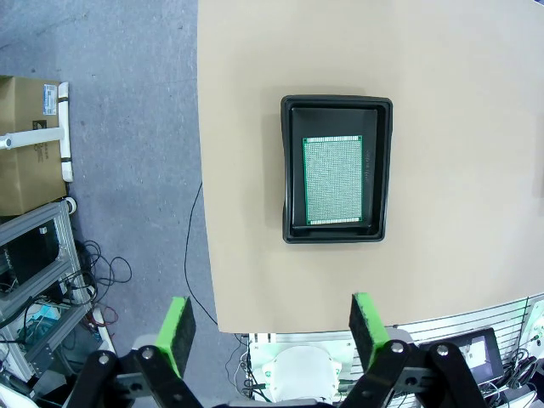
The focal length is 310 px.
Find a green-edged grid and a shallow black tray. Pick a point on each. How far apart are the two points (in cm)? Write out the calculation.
Green-edged grid: pixel (333, 157), depth ~ 39.7 cm
Shallow black tray: pixel (308, 115), depth ~ 38.1 cm
Gap in the image plane ~ 6.3 cm
Depth gap = 39.7 - 38.1 = 1.6 cm
Straight-line distance = sqrt(gap in the image plane**2 + depth gap**2) = sqrt(6.3**2 + 1.6**2) = 6.5 cm
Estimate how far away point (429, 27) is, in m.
0.34
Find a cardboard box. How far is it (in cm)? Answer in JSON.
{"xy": [31, 176], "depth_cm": 102.7}
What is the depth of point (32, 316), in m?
1.38
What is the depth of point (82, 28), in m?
1.08
